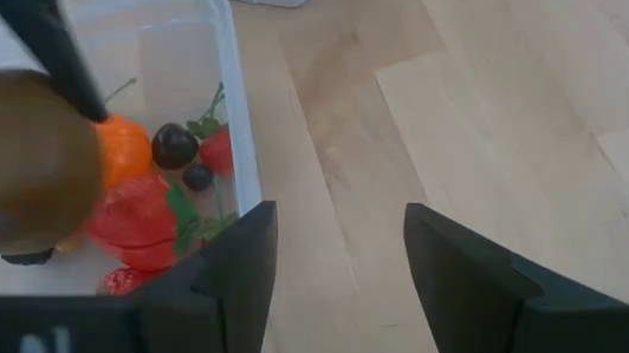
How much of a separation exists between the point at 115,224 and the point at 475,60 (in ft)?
0.686

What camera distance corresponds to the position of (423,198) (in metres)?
0.200

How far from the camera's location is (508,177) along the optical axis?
19.9 cm

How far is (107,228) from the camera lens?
6.65 inches

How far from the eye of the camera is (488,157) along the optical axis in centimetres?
20.4

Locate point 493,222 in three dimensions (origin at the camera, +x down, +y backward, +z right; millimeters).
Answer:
(22, -192, 87)

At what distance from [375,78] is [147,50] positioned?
126 millimetres

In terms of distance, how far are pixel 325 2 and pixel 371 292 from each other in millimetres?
182

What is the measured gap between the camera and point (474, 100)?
0.710 ft

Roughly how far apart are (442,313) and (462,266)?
1.5 cm

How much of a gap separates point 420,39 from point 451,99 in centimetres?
4.5

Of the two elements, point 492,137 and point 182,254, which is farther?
point 492,137

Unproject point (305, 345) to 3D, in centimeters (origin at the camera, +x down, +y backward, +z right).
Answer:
(7.8, -18.0, -0.4)

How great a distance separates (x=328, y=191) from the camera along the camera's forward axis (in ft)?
0.675

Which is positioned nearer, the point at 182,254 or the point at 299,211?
the point at 182,254

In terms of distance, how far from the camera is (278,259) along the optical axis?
195 mm

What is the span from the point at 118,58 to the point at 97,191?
0.372 ft

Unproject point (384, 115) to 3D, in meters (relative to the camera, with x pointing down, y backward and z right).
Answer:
(-0.034, -0.219, 0.039)

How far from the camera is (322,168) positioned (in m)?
0.211

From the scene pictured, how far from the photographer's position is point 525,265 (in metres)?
0.073
